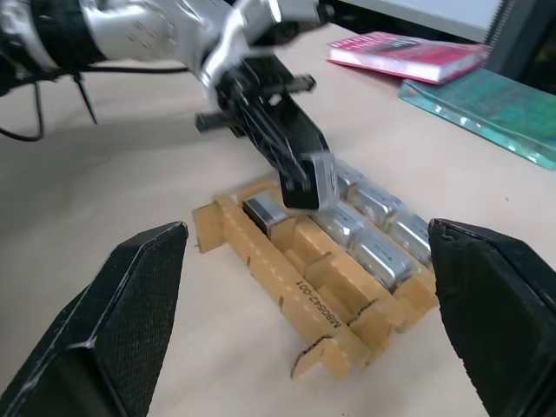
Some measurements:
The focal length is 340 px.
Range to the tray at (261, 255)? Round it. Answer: Its depth is about 10 inches.
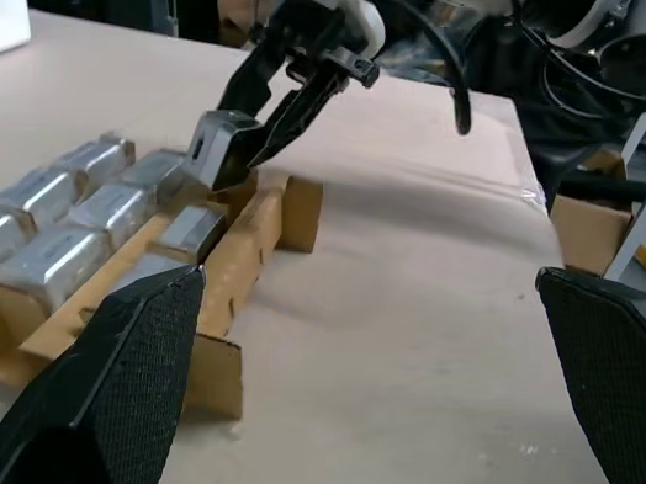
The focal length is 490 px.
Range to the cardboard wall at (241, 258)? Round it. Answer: Its depth is about 10 inches.
